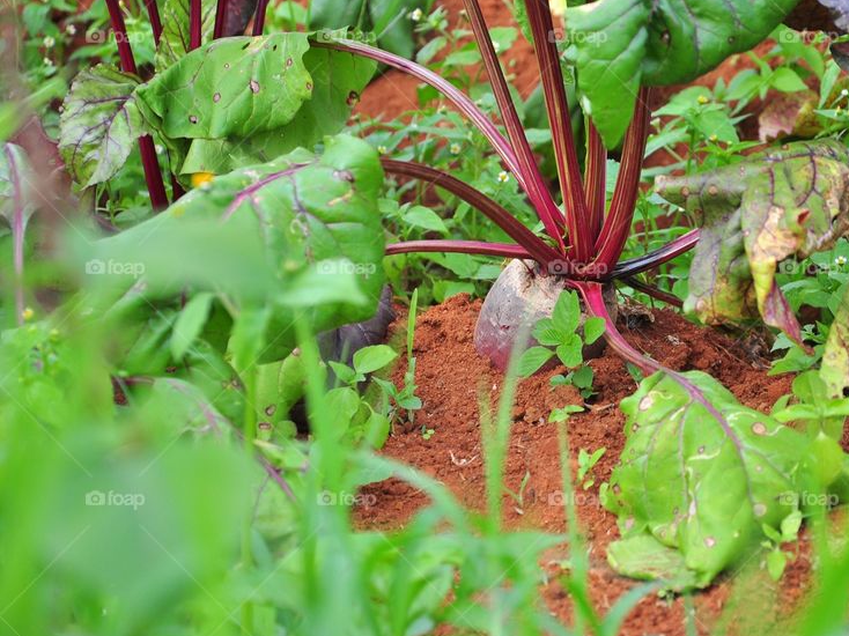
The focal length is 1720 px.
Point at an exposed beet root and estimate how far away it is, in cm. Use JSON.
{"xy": [518, 311], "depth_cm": 91.6}
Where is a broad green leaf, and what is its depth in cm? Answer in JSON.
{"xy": [287, 239], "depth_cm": 76.2}
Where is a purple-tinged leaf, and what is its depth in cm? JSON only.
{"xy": [762, 227], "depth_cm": 79.3}
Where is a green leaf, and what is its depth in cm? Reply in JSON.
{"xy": [698, 480], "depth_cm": 77.1}
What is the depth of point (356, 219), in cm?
77.1
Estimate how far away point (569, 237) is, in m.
0.929
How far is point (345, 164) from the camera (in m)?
0.783
